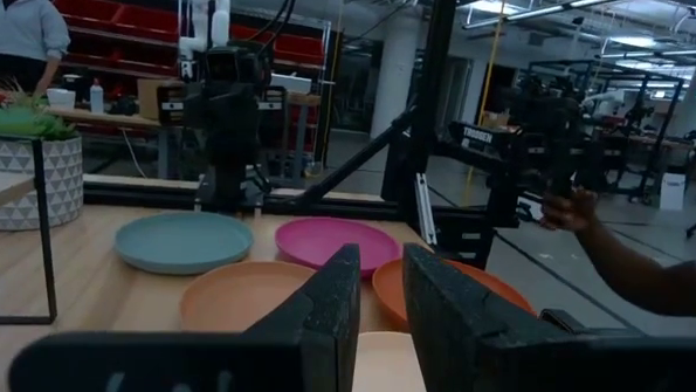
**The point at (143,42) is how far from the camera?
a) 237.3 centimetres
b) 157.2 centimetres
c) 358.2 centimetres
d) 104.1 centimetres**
c

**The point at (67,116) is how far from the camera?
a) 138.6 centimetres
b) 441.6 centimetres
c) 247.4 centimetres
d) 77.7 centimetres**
c

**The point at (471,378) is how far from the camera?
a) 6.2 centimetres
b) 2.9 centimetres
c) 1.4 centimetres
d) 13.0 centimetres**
a

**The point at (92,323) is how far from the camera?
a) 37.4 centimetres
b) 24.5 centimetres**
a

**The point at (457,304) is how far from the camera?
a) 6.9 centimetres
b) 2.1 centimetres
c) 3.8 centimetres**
a

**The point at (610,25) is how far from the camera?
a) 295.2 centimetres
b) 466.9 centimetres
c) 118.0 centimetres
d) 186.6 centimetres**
b

